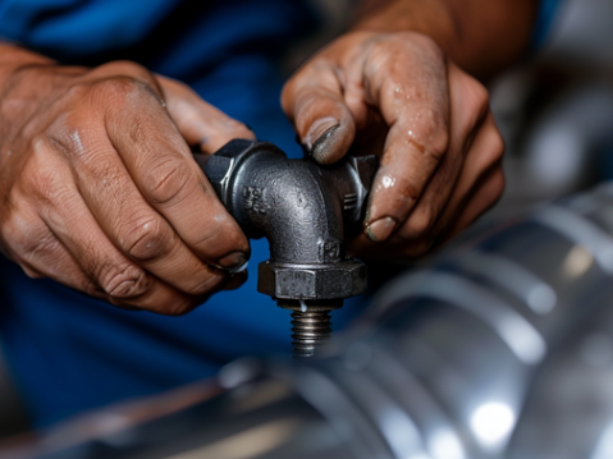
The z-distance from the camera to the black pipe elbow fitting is 538 mm.
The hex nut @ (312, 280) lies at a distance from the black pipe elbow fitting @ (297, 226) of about 22 mm.
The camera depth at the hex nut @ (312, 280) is 541 mm.
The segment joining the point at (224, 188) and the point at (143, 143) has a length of 38 mm.
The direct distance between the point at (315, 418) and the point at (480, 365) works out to 52 mm.
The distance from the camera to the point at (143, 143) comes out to 536 mm.
